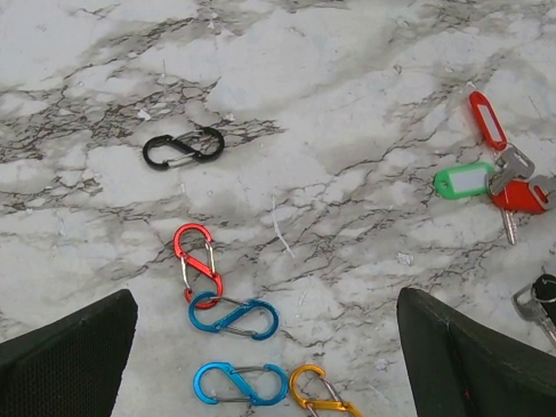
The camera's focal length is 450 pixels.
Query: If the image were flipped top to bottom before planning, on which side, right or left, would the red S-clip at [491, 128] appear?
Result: Right
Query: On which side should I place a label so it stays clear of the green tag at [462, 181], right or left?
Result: Left
